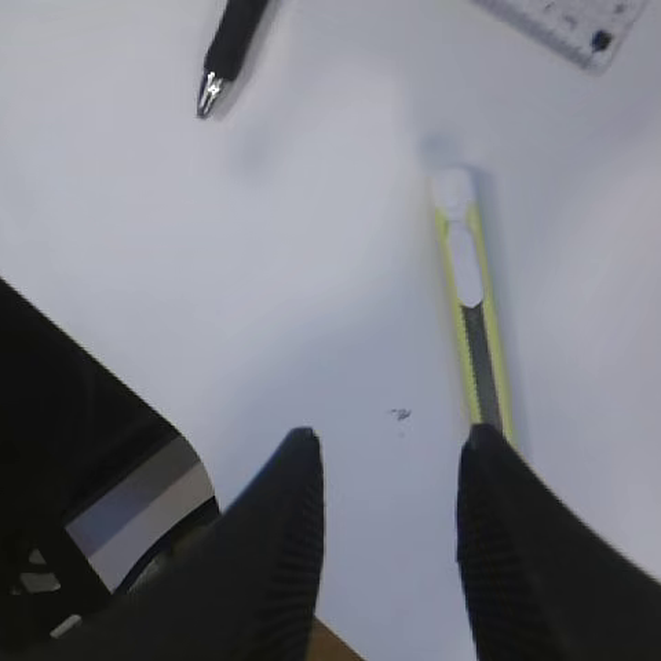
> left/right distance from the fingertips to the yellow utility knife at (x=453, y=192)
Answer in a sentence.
With respect to the gripper tips, the lateral displacement of the yellow utility knife at (x=453, y=192) is 24 mm right.
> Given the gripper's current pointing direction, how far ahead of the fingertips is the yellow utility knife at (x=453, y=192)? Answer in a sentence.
The axial distance from the jaws to the yellow utility knife at (x=453, y=192) is 118 mm.
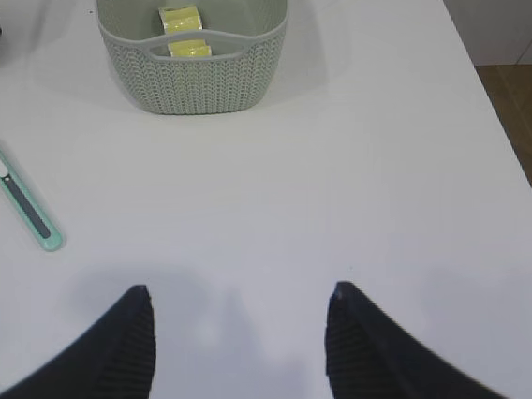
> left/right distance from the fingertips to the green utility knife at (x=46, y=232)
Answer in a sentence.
With respect to the gripper tips, the lateral displacement of the green utility knife at (x=46, y=232) is 139 mm left.
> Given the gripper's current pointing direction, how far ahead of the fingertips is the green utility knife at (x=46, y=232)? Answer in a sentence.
The axial distance from the jaws to the green utility knife at (x=46, y=232) is 209 mm.
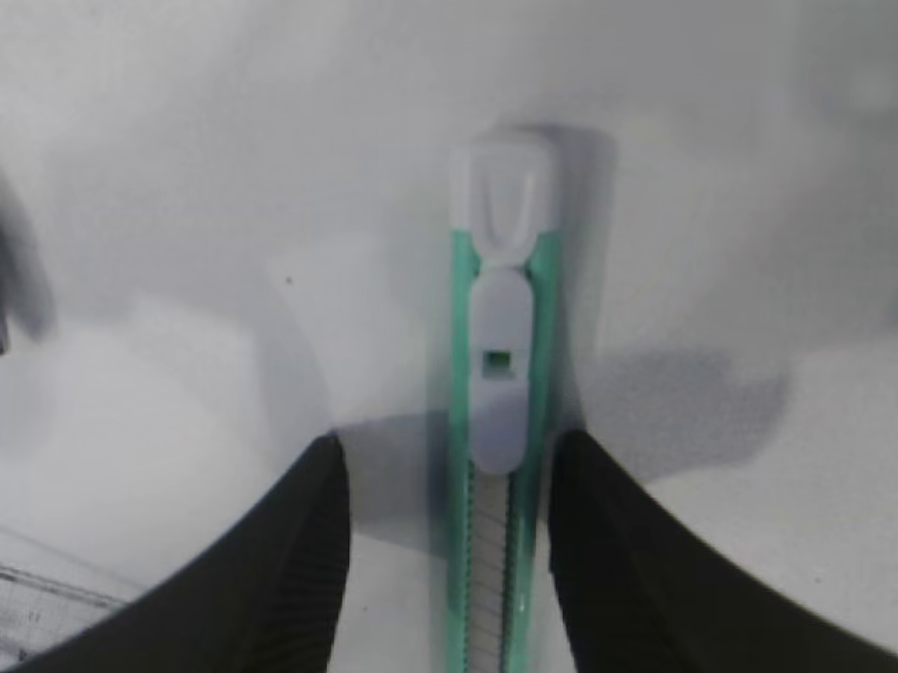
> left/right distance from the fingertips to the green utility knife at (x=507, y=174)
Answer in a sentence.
With respect to the gripper tips, the lateral displacement of the green utility knife at (x=507, y=174) is 8 mm right.
